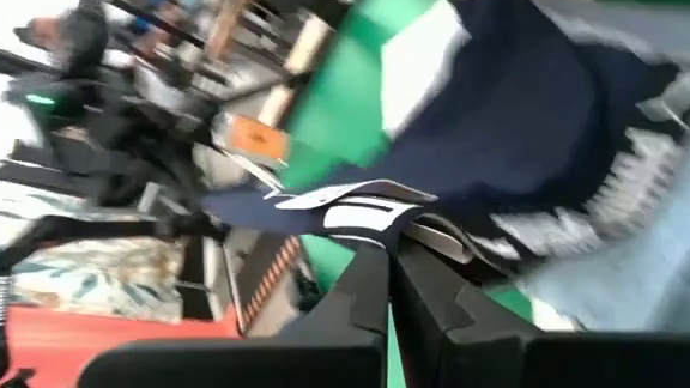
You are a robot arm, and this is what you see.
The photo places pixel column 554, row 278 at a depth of 295 mm.
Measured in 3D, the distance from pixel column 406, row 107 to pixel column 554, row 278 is 329 mm.
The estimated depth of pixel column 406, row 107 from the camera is 556 mm.
